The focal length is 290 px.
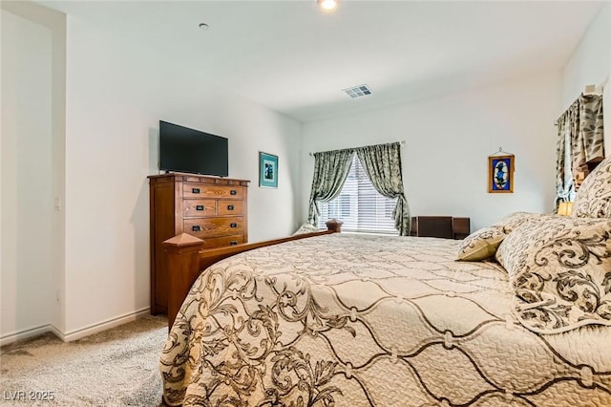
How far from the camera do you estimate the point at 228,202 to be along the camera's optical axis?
321 cm

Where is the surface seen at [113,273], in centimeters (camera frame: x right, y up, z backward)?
(-174, -64, -259)

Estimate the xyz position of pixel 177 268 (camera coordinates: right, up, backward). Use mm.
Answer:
(-626, -319, -1394)

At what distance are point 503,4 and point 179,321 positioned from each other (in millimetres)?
3074

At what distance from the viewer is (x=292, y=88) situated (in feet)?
12.5

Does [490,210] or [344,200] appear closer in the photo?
[490,210]

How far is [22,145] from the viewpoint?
2314 mm

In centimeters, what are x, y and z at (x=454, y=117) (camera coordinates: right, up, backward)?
(205, 117, -393)

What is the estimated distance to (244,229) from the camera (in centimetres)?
342

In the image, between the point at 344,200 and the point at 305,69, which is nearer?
the point at 305,69

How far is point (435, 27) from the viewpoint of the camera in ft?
8.07

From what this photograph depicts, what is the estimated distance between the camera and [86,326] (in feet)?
7.79

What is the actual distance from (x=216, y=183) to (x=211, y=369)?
2.15m

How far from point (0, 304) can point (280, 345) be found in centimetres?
254

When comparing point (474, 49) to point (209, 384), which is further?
point (474, 49)

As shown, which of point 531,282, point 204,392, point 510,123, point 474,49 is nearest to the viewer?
point 531,282

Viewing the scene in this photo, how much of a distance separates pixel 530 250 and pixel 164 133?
307 cm

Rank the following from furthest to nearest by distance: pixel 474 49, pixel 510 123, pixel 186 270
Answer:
pixel 510 123 > pixel 474 49 > pixel 186 270

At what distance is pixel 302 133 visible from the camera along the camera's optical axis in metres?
5.28

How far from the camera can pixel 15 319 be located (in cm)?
227

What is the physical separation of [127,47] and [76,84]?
2.15ft

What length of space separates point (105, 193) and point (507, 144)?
14.8 ft

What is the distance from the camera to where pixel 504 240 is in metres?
1.39
